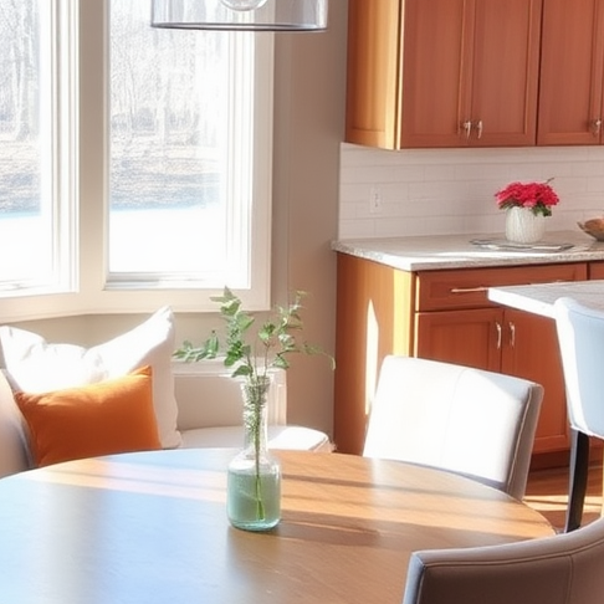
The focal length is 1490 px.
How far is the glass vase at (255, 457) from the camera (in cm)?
285.3
